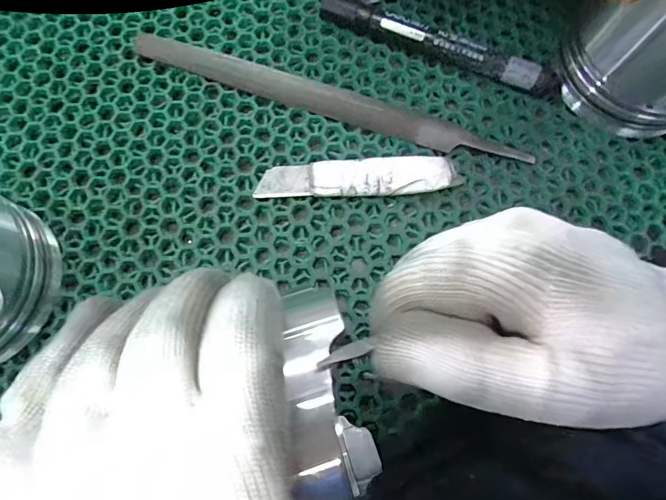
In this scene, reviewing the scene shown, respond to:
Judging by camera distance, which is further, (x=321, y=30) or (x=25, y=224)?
(x=321, y=30)

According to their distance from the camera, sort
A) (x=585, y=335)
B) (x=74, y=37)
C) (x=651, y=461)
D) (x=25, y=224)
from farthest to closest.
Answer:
1. (x=74, y=37)
2. (x=651, y=461)
3. (x=25, y=224)
4. (x=585, y=335)

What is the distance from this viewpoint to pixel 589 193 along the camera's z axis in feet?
0.770

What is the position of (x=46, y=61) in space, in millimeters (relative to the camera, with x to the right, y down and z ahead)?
(-176, -116, 255)

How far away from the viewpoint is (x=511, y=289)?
0.405 ft

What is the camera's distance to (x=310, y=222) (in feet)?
0.762

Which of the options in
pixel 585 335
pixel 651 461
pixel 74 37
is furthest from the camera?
pixel 74 37

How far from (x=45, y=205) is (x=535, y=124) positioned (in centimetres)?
28.5

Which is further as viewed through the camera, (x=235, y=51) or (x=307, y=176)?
(x=235, y=51)

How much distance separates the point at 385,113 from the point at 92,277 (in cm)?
18.7

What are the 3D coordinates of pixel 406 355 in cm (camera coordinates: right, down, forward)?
(2.2, 3.2, 12.5)

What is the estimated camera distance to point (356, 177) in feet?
0.754

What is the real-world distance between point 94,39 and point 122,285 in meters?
0.160

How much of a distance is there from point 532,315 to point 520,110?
17.2cm

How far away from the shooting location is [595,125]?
0.245 meters

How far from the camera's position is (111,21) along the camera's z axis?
0.262m

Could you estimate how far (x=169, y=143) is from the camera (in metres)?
0.242

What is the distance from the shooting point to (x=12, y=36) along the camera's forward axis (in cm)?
25.9

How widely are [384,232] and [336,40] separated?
127mm

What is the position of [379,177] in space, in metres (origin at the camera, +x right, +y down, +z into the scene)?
(0.026, -0.040, 0.229)

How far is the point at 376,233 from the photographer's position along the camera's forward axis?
9.10 inches

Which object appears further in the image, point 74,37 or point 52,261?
point 74,37
